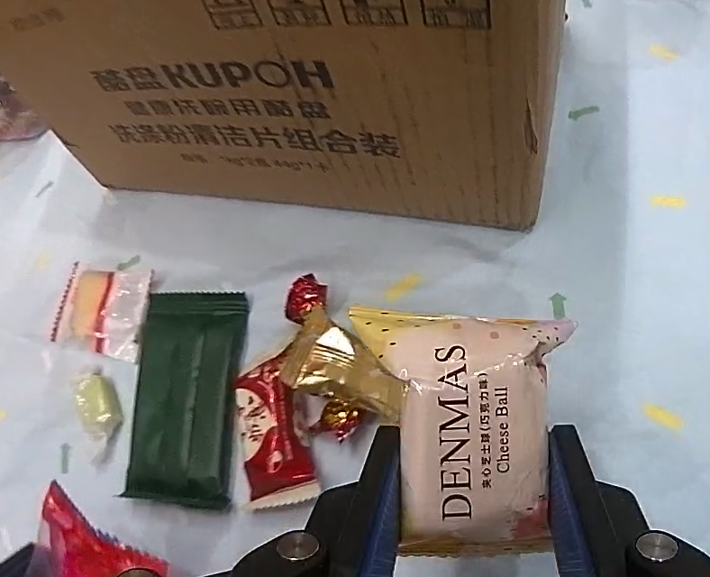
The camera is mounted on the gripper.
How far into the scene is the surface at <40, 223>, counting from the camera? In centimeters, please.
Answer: 30.0 centimeters.
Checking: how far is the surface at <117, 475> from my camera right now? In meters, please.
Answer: 0.221 meters.
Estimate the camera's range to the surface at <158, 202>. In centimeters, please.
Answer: 27.5 centimeters.
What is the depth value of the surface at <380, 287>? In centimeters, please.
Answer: 22.3 centimeters.
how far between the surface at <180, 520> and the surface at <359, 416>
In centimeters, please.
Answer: 8.8 centimeters.
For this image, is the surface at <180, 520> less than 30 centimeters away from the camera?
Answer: Yes.
